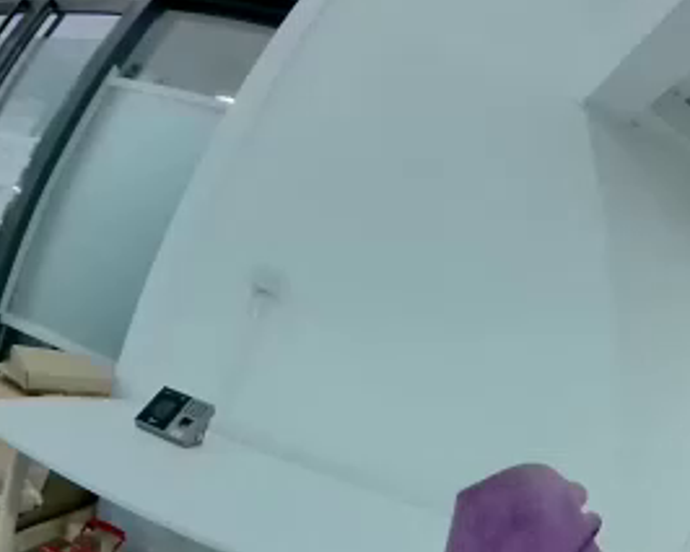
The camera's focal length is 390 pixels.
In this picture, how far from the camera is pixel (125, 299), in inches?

About 63.8 inches from the camera.

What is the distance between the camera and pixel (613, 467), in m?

Looks like 1.110 metres.

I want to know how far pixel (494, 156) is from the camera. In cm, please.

It's about 141.7 centimetres away.

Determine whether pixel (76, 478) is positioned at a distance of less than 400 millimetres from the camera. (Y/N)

N.

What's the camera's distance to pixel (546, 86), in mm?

The camera is 1524 millimetres from pixel (546, 86).

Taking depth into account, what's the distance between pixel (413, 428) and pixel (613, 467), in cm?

About 80.5 centimetres, straight-line.

